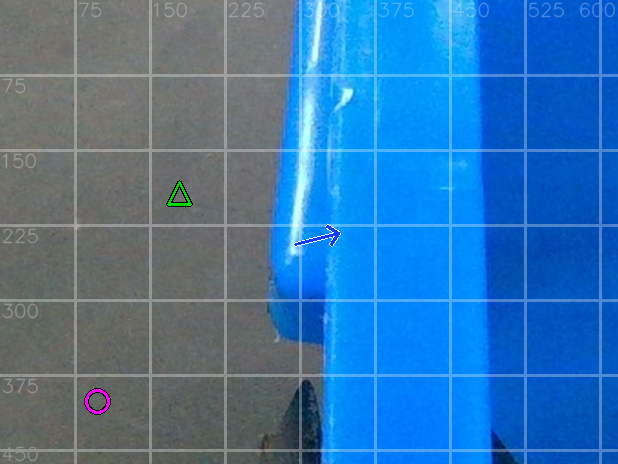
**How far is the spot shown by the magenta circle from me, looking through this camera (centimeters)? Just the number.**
39.1

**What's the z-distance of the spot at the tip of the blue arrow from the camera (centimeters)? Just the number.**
6.9

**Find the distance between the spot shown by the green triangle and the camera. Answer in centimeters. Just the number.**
48.6

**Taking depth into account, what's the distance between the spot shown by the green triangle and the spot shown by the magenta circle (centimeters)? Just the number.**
15.3

